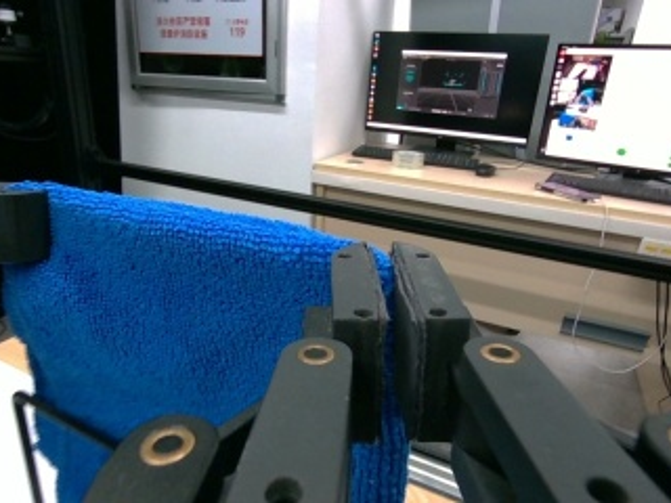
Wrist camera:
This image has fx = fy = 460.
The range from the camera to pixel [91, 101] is 143.4 cm.
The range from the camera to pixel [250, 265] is 12.7 cm.
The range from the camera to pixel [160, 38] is 154.0 cm.
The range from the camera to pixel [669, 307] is 114.8 cm.
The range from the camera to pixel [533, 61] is 146.8 cm.
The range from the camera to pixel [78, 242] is 16.1 cm.
